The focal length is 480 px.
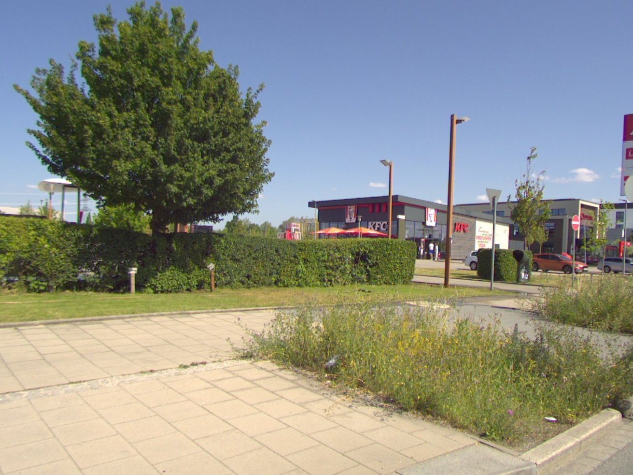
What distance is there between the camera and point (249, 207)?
12.0 metres

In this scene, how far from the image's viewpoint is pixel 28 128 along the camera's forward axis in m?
11.5

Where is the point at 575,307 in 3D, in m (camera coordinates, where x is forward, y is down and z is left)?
(9.74, 1.36, -5.18)

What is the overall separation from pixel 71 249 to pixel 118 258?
3.13ft

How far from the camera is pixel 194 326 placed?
6.87 m

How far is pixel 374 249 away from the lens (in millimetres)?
15623

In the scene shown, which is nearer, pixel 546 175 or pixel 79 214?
pixel 79 214

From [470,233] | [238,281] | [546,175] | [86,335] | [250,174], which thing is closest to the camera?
[86,335]

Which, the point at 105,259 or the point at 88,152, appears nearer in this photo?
the point at 88,152

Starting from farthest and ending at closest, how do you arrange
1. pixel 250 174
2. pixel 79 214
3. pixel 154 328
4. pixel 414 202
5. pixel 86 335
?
pixel 414 202, pixel 79 214, pixel 250 174, pixel 154 328, pixel 86 335

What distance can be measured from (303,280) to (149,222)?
469 centimetres

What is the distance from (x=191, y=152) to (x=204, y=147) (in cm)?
30

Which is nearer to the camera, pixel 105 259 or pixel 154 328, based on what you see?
pixel 154 328

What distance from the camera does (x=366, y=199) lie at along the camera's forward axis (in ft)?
178

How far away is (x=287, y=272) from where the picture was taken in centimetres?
1372

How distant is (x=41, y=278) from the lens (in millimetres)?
9555

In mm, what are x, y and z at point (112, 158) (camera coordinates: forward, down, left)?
(9282, -1488, 3991)

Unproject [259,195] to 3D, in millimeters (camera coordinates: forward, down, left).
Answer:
(12760, -1064, 1527)

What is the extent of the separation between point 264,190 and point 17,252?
599 centimetres

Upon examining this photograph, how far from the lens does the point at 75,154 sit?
9386mm

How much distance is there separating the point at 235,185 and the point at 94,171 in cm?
282

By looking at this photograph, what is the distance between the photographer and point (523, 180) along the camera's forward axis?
23276 millimetres

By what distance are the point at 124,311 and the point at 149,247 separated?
3.66 metres
